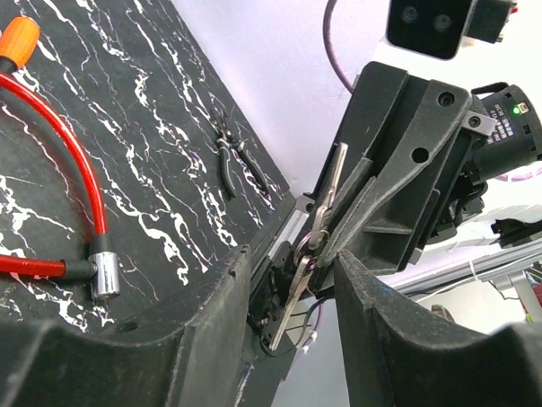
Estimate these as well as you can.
Question: What's the distance from my viewpoint to the surface at x=100, y=271 in centimetres? Number only.
Answer: 36.3

Question: how far the surface at x=100, y=271 from the surface at x=126, y=272
In centimetres, please. Number only.
Answer: 4.7

Question: Who is nearer to the camera, the surface at x=82, y=236 or the surface at x=418, y=57?
Answer: surface at x=418, y=57

Question: Please identify which of the surface at x=126, y=272 and the surface at x=380, y=221 is nearest the camera.
Answer: surface at x=380, y=221

Question: quick check: the surface at x=384, y=180 or the surface at x=288, y=52 closer to cam?
Answer: surface at x=384, y=180

Question: How far from the surface at x=380, y=221 is the surface at x=288, y=52 in centimetres? Number only.
Answer: 60.6

